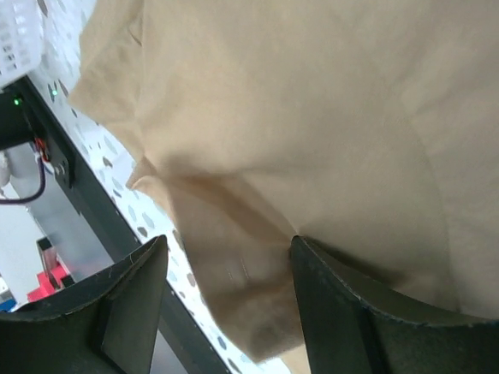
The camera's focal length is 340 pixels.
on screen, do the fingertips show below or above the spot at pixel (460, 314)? In the photo, the fingertips are above the spot at pixel (460, 314).
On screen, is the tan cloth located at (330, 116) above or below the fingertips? The tan cloth located at (330, 116) appears above the fingertips in the frame.
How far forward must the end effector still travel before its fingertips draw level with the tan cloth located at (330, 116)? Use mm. I'd say 16 mm.
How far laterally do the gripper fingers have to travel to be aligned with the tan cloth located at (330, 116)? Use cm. Roughly 3.6 cm right for the tan cloth located at (330, 116).
